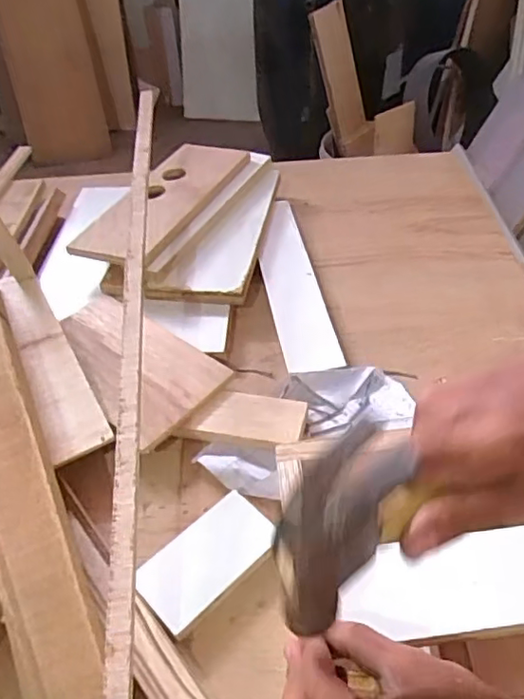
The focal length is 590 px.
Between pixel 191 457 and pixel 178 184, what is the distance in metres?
0.408

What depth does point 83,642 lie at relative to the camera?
1.406 feet

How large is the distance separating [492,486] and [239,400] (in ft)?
1.173

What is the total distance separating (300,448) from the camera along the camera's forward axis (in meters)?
0.463

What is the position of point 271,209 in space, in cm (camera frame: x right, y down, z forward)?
(1.7, -20.0, 83.4)

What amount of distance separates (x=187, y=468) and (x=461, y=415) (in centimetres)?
34.4

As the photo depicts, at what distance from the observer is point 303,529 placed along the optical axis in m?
0.249

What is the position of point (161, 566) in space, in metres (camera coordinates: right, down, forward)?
(-0.079, 0.177, 0.497)

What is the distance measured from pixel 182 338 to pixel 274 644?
13.43 inches

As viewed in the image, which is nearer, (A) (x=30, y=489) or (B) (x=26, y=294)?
(A) (x=30, y=489)

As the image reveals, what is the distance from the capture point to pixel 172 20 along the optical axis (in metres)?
2.457

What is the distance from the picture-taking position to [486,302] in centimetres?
70.3

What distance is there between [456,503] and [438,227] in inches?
24.44

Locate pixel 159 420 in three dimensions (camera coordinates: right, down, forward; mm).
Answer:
(-97, 68, 590)

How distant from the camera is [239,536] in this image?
505mm

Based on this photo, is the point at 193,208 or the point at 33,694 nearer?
the point at 33,694

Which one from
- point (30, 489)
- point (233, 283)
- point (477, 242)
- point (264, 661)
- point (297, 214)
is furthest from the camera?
point (297, 214)

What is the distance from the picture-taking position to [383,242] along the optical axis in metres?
0.805

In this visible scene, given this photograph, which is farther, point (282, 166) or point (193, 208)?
point (282, 166)

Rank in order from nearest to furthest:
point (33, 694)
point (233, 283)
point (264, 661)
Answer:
point (33, 694), point (264, 661), point (233, 283)

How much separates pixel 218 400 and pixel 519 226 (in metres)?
1.090

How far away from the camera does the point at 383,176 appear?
3.036 feet

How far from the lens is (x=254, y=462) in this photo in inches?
22.39
